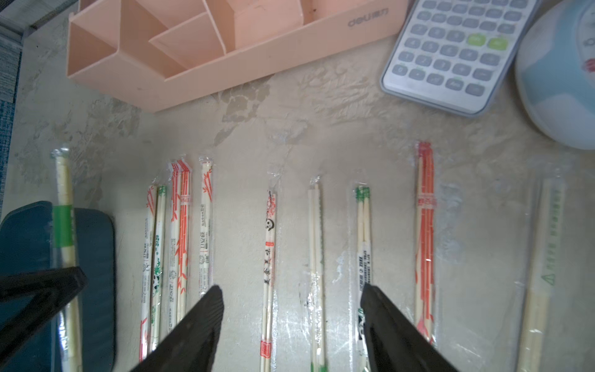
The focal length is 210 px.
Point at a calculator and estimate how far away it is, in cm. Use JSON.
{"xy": [457, 43], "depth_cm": 16.7}
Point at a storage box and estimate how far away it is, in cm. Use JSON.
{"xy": [158, 53], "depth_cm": 22.7}
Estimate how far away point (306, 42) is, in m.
0.197
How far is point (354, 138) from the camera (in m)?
0.202
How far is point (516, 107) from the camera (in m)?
0.161
